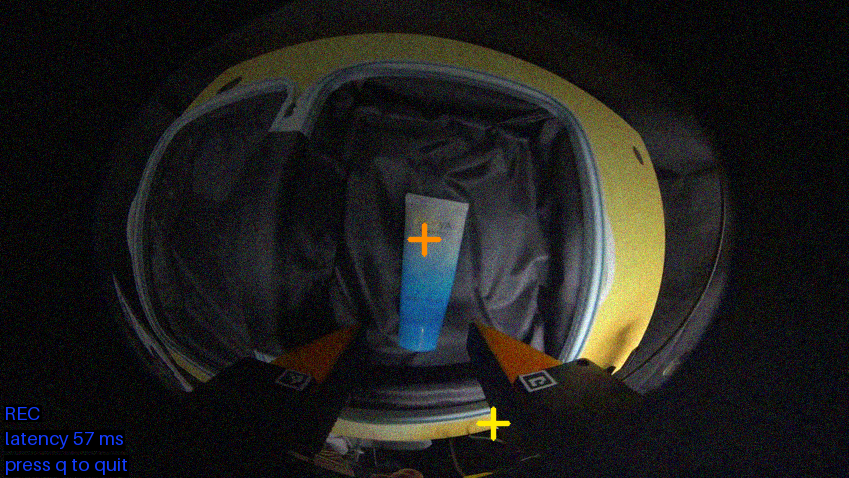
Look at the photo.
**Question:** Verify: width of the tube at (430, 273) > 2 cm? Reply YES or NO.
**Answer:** YES

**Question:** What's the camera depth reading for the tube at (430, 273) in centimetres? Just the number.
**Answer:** 14.4

